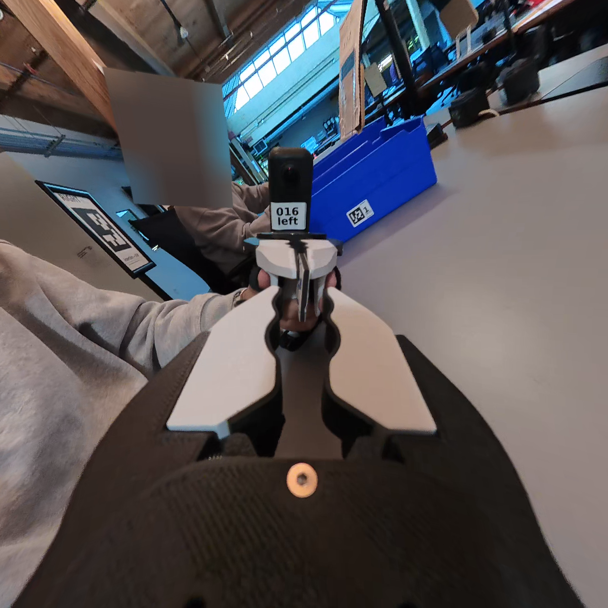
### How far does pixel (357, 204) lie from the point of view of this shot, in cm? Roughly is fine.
43 cm

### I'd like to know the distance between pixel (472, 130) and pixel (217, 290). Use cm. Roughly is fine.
106 cm

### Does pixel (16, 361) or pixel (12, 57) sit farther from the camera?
pixel (12, 57)

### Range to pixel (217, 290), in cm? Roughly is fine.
121 cm

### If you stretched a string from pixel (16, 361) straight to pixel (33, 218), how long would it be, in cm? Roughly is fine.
435 cm

